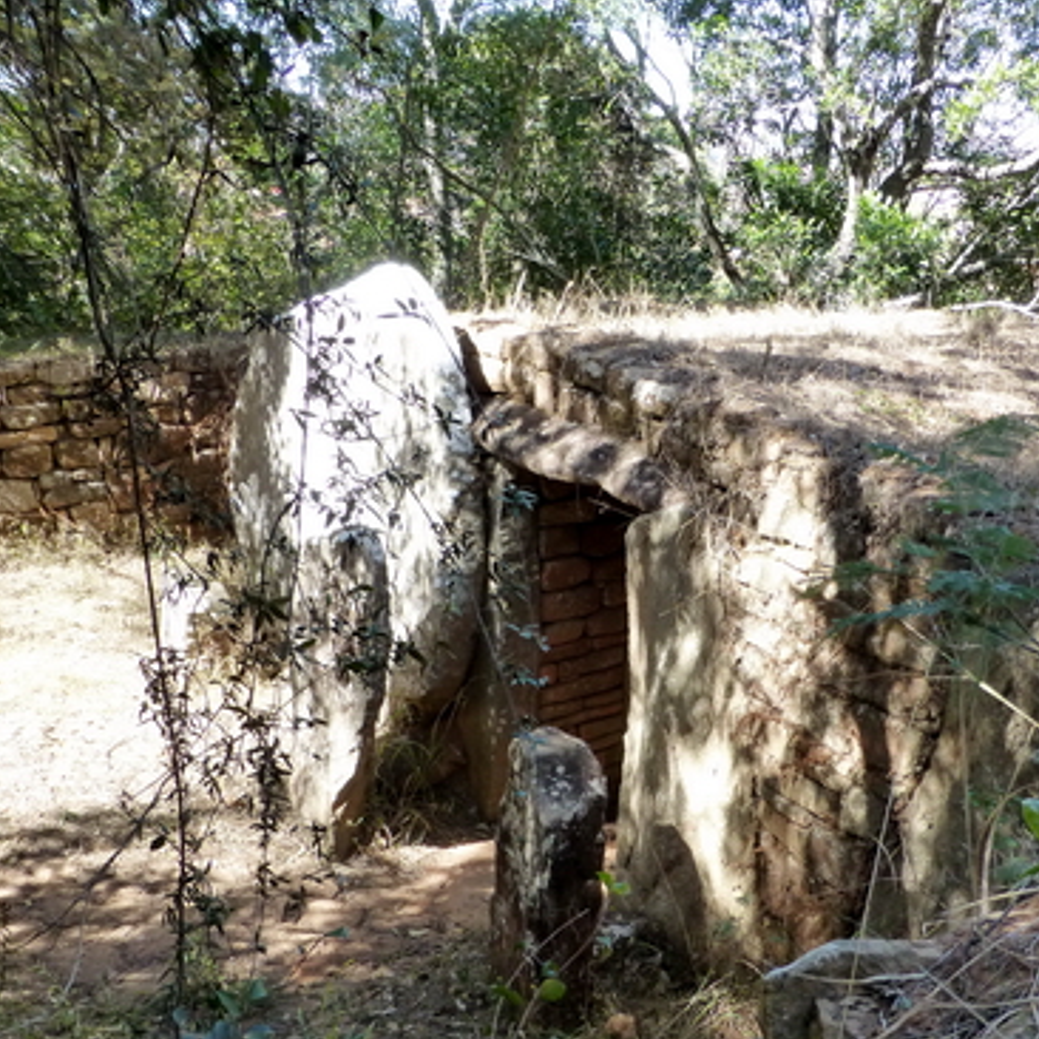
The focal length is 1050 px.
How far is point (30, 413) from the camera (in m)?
6.584
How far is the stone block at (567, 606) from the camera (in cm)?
515.2
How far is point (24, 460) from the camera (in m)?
6.660
